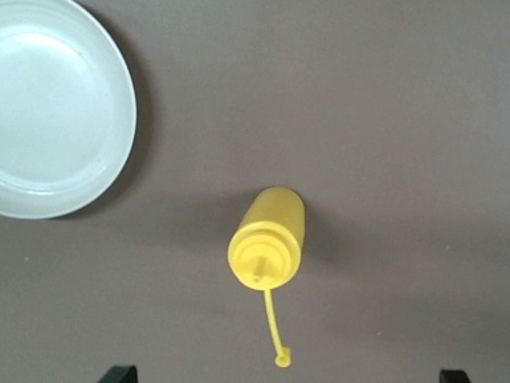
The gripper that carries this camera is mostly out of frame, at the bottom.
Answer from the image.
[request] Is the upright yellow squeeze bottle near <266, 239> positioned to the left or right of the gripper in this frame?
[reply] Left
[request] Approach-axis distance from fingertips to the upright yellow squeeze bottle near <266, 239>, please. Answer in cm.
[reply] 17.6 cm
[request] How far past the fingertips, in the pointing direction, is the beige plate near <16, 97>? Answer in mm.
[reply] 300 mm
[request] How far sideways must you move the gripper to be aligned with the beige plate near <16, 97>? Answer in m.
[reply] Left: 0.259 m
